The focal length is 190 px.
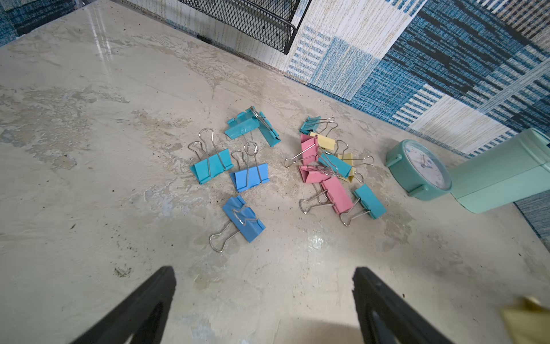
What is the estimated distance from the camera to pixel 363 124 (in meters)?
0.464

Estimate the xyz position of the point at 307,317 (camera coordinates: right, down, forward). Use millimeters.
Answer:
(43, 147, 200)

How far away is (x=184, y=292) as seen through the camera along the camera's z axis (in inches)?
6.91

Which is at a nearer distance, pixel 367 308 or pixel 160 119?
pixel 367 308

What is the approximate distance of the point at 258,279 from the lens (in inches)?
8.00

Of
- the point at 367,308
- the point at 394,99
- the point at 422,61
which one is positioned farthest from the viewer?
the point at 394,99

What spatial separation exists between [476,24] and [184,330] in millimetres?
674

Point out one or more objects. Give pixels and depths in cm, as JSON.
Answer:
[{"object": "blue clip", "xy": [244, 219], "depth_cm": 22.4}]

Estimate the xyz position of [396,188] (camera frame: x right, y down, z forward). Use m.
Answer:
(0.254, 0.040, 0.375)

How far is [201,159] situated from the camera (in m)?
0.257

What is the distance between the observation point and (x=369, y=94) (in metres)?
0.509

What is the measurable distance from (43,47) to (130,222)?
279 millimetres

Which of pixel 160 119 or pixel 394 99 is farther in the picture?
pixel 394 99

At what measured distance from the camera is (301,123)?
1.244 ft

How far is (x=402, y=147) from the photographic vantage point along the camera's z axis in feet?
1.279

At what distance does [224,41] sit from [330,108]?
0.933 ft

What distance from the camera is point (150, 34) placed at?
0.364m

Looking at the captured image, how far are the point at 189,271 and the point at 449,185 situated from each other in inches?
19.05
